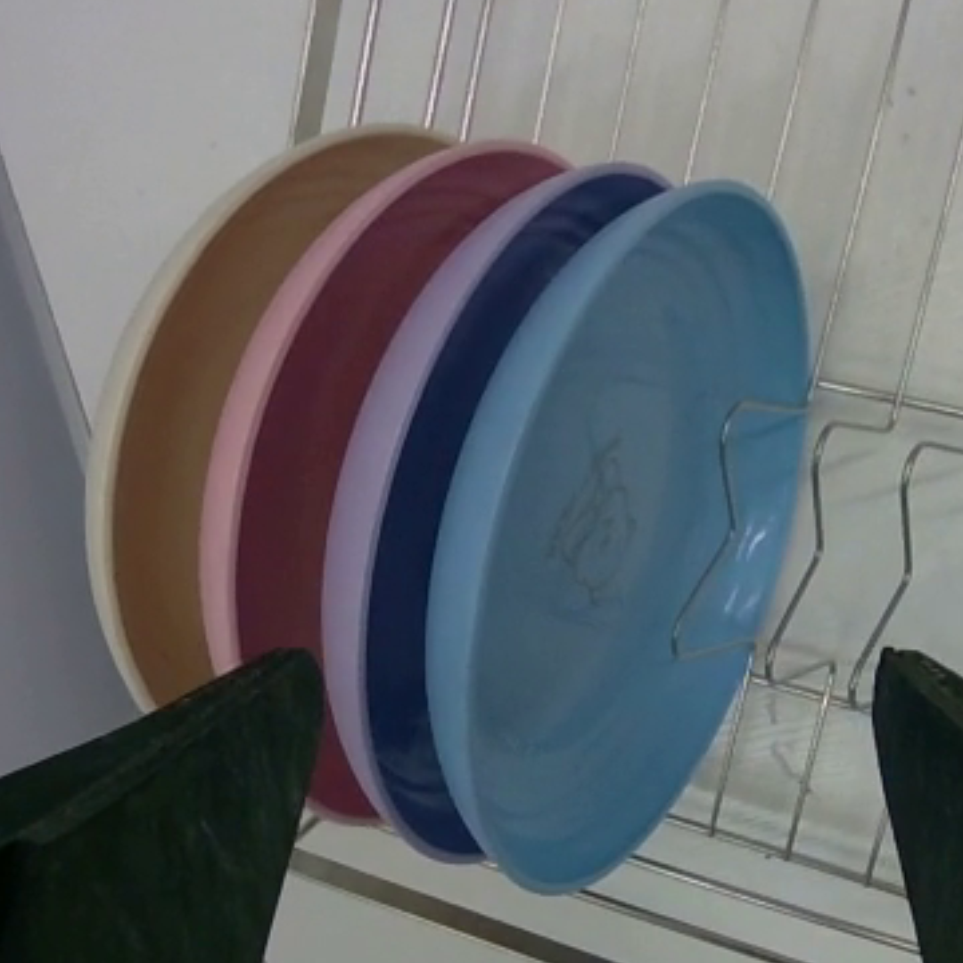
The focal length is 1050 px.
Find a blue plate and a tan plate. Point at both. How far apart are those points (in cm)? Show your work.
Blue plate: pixel (587, 501), depth ≈ 28.7 cm
Tan plate: pixel (212, 287), depth ≈ 22.9 cm
Gap across the image ≈ 9.2 cm
Depth gap = 28.7 − 22.9 = 5.8 cm
Total distance = √(gap across the image² + depth gap²) = √(9.2² + 5.8²) = 10.9 cm
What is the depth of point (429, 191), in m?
0.24
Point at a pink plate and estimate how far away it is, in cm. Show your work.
Pixel: (333, 319)
Edge pixels: (209, 647), (460, 148)
Apparent span = √((460 − 209)² + (647 − 148)²) = 559 px
Physical span ≈ 12.9 cm
Depth = focal length × physical span ÷ apparent span = 1050 × 12.9 ÷ 559 = 24.2 cm
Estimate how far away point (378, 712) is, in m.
0.23
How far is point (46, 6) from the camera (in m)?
0.44
